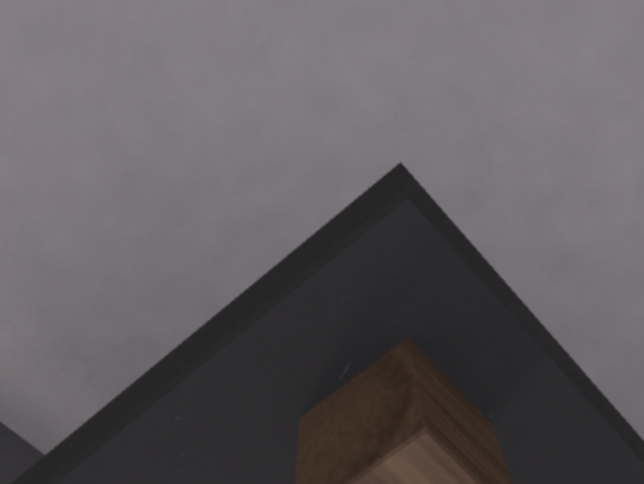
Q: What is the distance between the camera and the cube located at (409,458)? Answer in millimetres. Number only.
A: 179
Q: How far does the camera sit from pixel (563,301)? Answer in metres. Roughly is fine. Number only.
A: 1.00
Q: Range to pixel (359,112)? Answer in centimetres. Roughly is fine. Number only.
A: 89
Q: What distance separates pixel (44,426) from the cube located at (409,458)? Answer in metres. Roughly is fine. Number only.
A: 1.04
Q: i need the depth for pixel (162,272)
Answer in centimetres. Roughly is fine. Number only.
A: 99
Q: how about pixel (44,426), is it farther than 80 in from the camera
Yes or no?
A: no
